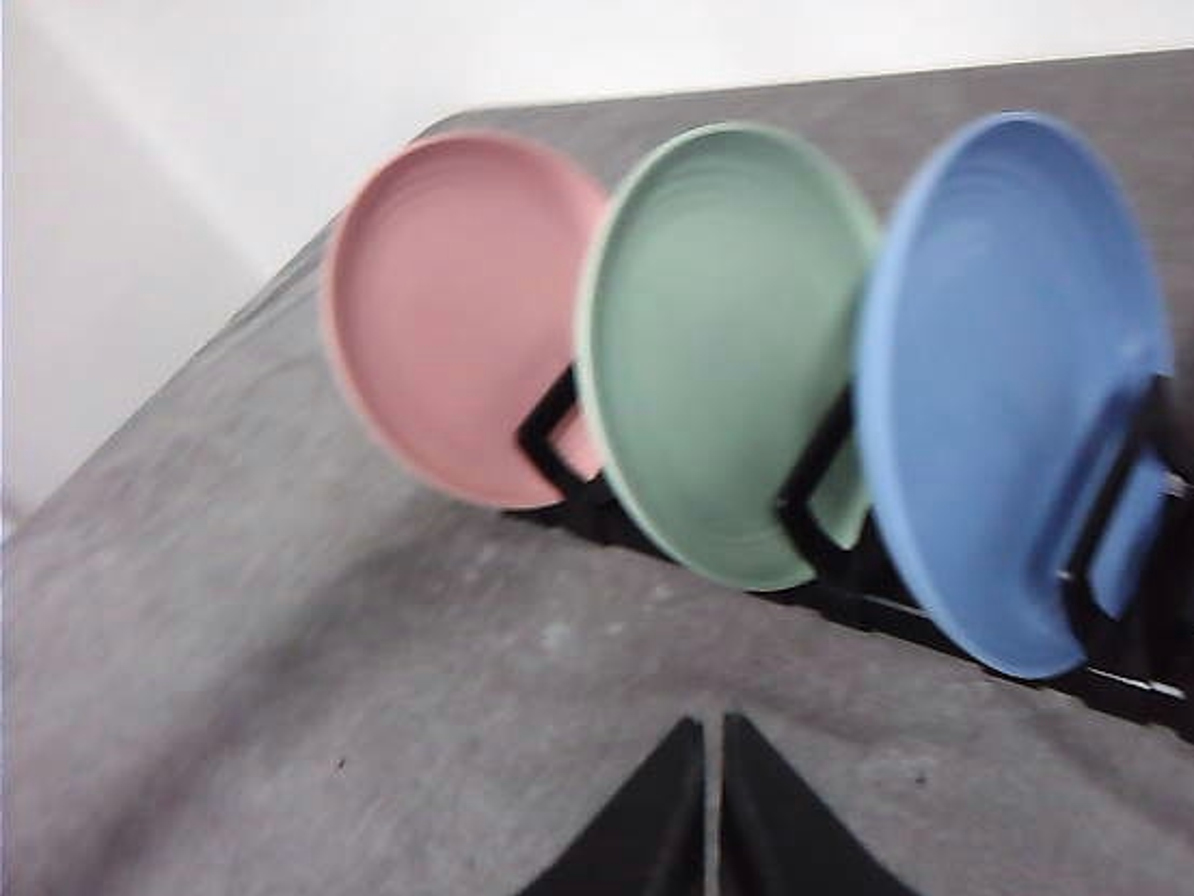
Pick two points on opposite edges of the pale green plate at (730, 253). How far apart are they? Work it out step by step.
Real size ≈ 18.5 cm
Edges: (673, 555), (754, 127)
Apparent size = sqrt((754 - 673)^2 + (555 - 127)^2) = 436 px
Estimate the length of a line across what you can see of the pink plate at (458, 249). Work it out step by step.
Real size ≈ 18.6 cm
Edges: (426, 480), (482, 132)
Apparent size = sqrt((482 - 426)^2 + (480 - 132)^2) = 352 px
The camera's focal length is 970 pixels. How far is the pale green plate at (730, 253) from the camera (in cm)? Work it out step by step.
Distance = focal length * real size / apparent size = 970 * 18.5 / 436 = 41.2 cm
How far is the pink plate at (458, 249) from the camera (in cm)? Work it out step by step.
Distance = focal length * real size / apparent size = 970 * 18.6 / 352 = 51.3 cm
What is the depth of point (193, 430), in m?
0.804
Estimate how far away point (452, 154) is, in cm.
50.9
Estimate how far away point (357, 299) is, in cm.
48.8
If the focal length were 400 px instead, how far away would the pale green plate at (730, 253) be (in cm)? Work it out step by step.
Distance = focal length * real size / apparent size = 400 * 18.5 / 436 = 17.0 cm
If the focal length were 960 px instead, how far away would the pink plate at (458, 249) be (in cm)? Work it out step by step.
Distance = focal length * real size / apparent size = 960 * 18.6 / 352 = 50.7 cm
